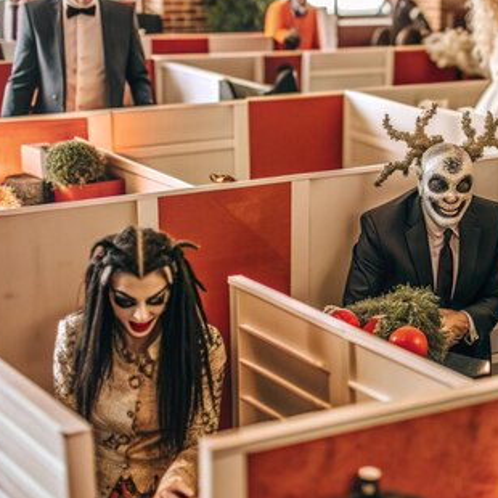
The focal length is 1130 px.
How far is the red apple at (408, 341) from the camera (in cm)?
290.2
